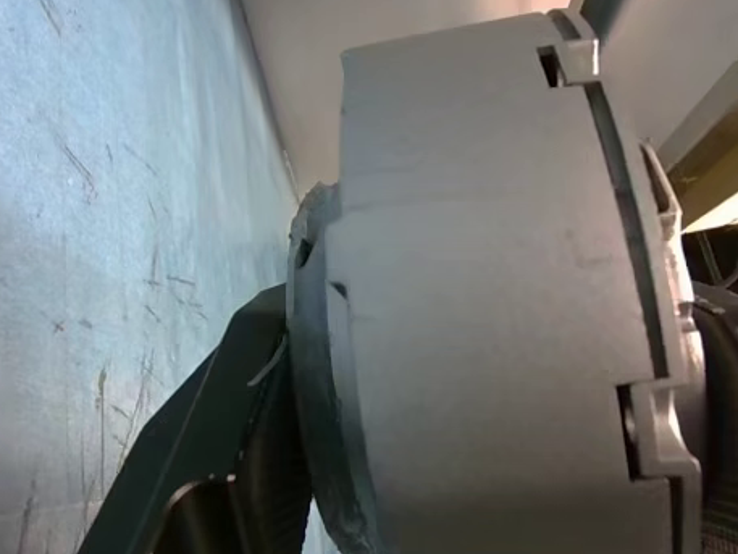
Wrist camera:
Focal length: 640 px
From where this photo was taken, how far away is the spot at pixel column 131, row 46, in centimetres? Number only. 24.7
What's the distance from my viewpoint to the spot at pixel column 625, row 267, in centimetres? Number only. 6.7
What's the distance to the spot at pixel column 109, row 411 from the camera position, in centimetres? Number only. 16.5
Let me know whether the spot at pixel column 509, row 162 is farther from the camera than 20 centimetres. no
